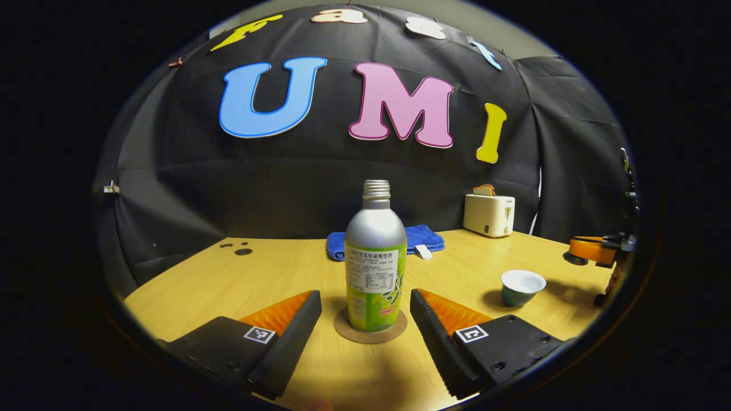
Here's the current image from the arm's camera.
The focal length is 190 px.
Q: Depth estimate for the bottle, please.
A: It's about 5.9 inches away.
Q: From the camera's point of view, is pixel (x=364, y=301) more than 10 inches away?
A: no
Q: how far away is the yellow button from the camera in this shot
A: I can't tell, because I don't see any yellow button.
Q: What's the distance from my viewpoint to pixel (x=355, y=148)?
A: Approximately 19.1 inches.
